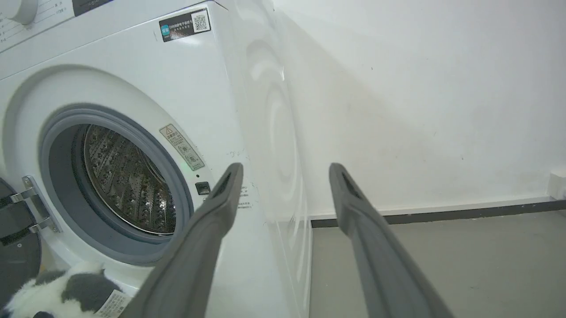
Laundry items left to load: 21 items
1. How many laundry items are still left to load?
21 items
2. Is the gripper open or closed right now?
Open
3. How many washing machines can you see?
One
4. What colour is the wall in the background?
White
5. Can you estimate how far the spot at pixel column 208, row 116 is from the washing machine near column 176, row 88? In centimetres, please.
Around 5.5 cm.
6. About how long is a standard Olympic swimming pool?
An Olympic swimming pool is 50 metres long.
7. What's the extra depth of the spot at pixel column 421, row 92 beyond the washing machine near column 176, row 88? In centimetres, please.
Around 41.3 cm.
